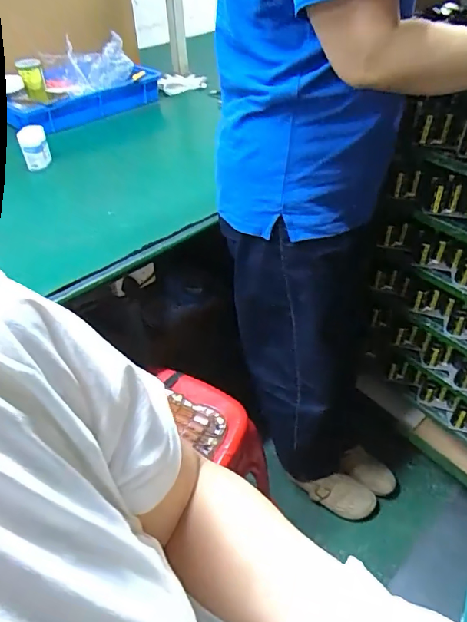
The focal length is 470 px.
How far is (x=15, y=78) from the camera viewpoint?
137.8 centimetres

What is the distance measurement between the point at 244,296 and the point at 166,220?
0.327m

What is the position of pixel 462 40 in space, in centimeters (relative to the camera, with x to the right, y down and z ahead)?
(28.8, -34.0, 59.2)

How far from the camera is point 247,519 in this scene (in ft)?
1.136

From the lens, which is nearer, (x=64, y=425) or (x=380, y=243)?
(x=64, y=425)

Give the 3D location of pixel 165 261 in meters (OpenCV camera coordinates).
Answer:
(-0.198, -0.144, 1.373)

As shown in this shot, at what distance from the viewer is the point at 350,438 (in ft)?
4.458

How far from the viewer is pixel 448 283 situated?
96.5 cm

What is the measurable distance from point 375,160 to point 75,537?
0.738m

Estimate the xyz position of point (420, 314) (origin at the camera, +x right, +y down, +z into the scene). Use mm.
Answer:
(425, 8, 1072)

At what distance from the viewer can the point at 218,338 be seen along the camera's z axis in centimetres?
139.6

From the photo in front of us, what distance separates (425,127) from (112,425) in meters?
0.796

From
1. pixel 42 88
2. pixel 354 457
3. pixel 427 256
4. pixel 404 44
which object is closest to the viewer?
pixel 404 44

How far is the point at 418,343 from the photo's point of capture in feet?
3.645

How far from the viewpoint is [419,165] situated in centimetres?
92.2

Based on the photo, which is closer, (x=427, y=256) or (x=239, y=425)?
(x=239, y=425)

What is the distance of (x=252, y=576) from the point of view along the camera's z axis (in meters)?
0.309

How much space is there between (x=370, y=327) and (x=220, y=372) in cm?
44.9

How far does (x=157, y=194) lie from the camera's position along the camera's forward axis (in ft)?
3.924

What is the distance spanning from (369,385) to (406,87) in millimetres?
845

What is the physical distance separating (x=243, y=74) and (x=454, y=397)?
0.856 meters

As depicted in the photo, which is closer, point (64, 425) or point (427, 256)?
point (64, 425)

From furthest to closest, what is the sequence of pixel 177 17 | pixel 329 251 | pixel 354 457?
pixel 177 17 → pixel 354 457 → pixel 329 251
